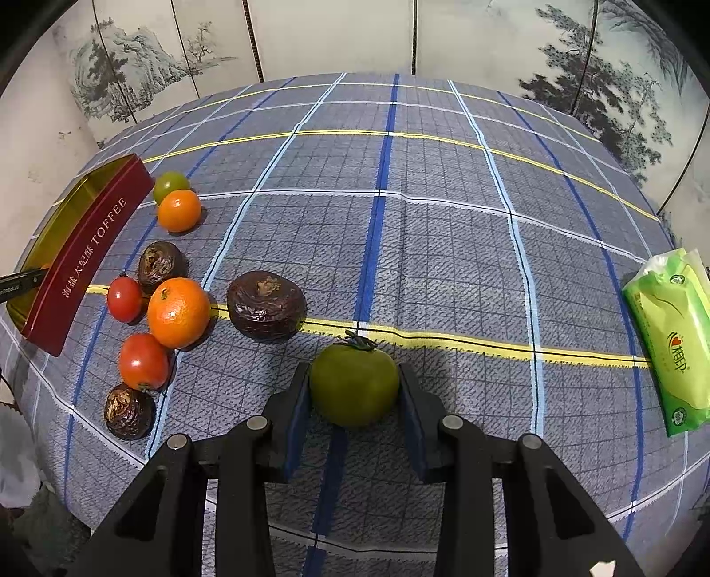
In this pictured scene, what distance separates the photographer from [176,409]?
0.12 metres

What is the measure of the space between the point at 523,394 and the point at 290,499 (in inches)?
4.96

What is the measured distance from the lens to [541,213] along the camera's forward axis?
18.1 cm

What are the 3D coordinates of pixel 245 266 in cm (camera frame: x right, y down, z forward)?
(-7.0, -2.3, 16.6)

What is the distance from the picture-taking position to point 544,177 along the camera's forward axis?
20.9 cm

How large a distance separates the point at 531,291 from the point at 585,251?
0.285 feet

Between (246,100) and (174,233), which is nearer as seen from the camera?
(174,233)

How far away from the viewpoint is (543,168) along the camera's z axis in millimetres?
218

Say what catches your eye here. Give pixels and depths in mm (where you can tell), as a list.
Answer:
- blue checked cloth (443, 231): 171 mm
- tin (84, 257)
- small green tomato (171, 187): 184 mm
- green tissue pack (672, 337)

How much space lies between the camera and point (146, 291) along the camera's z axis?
0.485ft

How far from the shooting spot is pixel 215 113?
0.35 metres

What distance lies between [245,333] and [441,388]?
3.84 inches

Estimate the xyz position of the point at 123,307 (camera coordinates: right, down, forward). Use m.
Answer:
(-0.153, 0.004, 0.135)

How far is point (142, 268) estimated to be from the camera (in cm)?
14.5

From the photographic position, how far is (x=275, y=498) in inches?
3.91

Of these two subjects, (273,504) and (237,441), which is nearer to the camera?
(237,441)

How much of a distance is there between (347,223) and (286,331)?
8.7 centimetres

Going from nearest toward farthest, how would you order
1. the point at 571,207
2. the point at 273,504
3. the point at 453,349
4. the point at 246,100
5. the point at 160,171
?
1. the point at 273,504
2. the point at 453,349
3. the point at 571,207
4. the point at 160,171
5. the point at 246,100
